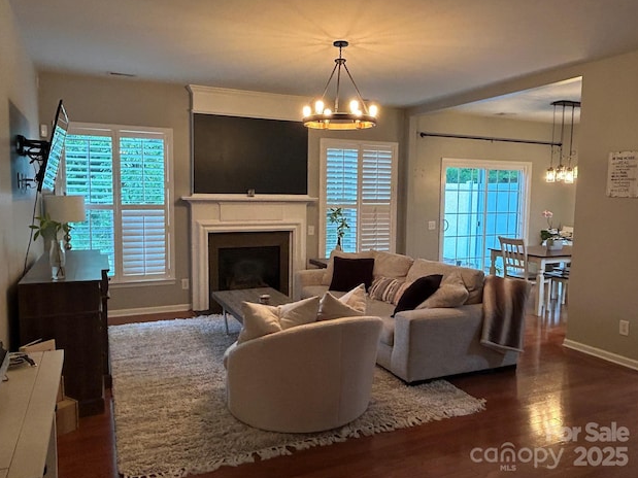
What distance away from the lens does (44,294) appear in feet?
9.64

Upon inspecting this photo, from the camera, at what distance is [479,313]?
12.4 ft

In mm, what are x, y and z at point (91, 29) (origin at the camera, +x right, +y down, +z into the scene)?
(-1765, -1626, 3663)

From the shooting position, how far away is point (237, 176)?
5.85 meters

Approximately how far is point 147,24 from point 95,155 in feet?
7.31

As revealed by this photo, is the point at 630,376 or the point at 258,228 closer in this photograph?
the point at 630,376

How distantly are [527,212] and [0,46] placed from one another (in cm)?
769

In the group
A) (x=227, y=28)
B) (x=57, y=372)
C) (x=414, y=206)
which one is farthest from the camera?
(x=414, y=206)

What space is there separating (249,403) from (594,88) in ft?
13.3

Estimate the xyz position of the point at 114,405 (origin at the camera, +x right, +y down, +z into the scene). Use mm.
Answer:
(-1394, 1137, 3247)

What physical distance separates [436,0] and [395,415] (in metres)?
2.70

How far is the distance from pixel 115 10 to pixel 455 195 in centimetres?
572

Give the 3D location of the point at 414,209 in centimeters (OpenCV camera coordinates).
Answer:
(145, -45, 714)

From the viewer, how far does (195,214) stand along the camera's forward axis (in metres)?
5.68

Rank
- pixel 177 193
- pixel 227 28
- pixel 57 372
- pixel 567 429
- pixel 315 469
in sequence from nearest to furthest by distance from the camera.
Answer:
1. pixel 57 372
2. pixel 315 469
3. pixel 567 429
4. pixel 227 28
5. pixel 177 193

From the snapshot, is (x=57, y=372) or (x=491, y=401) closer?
(x=57, y=372)

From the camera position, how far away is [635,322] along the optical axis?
407 cm

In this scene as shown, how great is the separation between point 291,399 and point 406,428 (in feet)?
2.58

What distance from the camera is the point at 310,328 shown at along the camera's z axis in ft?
8.80

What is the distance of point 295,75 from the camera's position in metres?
5.03

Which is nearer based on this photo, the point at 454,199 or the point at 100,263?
the point at 100,263

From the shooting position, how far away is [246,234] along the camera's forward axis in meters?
6.01

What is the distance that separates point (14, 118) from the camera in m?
3.26
